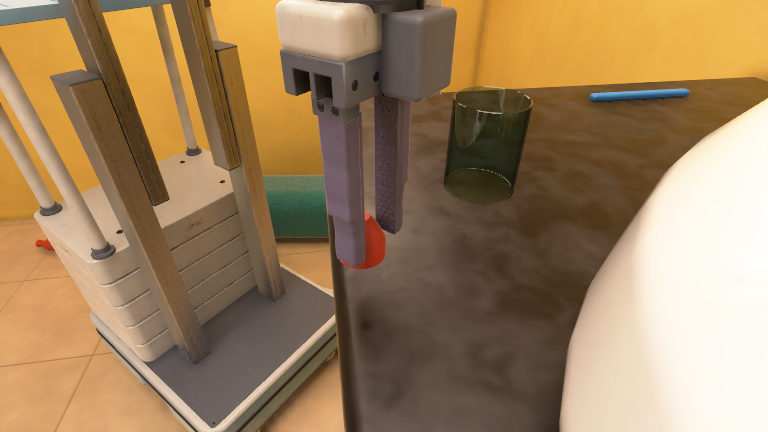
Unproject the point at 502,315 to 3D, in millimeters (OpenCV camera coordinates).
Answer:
(84, 71, 285)

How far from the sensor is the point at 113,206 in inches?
34.86

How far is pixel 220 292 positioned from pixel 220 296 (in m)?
0.01

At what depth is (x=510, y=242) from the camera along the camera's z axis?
351 mm

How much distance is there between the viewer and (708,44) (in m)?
0.83

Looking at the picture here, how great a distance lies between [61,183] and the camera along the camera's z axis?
853 mm

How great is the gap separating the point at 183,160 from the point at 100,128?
617 millimetres

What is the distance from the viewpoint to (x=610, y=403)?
124 millimetres

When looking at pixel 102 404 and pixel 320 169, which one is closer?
pixel 102 404

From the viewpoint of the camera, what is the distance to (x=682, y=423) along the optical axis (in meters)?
0.09

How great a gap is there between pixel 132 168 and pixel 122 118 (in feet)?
0.34

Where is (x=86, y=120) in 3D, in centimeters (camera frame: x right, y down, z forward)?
(-54.4, -17.5, 73.6)

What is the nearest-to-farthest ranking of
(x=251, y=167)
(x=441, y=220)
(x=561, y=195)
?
(x=441, y=220)
(x=561, y=195)
(x=251, y=167)

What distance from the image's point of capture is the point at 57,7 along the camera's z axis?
747 millimetres

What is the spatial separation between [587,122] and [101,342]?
173.9cm

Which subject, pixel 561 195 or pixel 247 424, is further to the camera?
pixel 247 424

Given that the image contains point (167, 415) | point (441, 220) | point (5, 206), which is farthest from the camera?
point (5, 206)

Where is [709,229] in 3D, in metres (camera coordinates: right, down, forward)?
(0.101, 0.004, 0.125)

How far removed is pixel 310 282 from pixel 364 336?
1.22 meters

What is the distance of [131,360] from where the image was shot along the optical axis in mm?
1193

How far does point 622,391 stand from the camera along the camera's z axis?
4.73 inches

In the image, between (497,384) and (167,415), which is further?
(167,415)

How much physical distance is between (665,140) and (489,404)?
0.47 m
